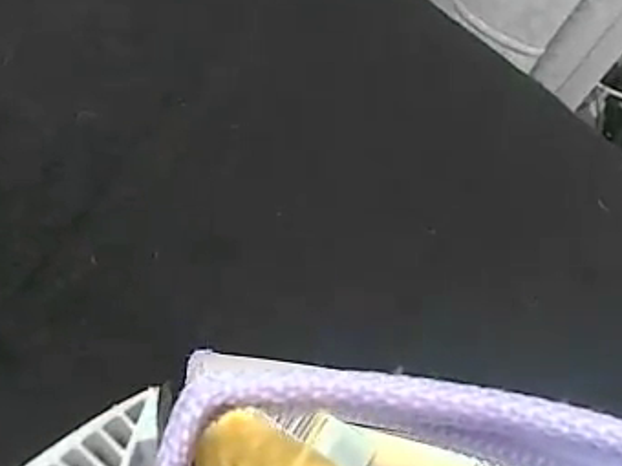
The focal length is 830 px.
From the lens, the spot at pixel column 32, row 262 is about 283 mm away.
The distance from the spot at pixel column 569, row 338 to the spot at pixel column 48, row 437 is 232 mm.
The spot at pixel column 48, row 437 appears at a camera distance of 266 mm.
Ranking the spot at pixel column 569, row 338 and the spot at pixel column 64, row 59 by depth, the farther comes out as the spot at pixel column 569, row 338.
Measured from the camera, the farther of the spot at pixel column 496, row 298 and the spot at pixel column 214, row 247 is the spot at pixel column 496, row 298.
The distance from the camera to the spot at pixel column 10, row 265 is 280 mm.
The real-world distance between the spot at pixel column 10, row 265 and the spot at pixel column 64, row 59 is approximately 86 mm.
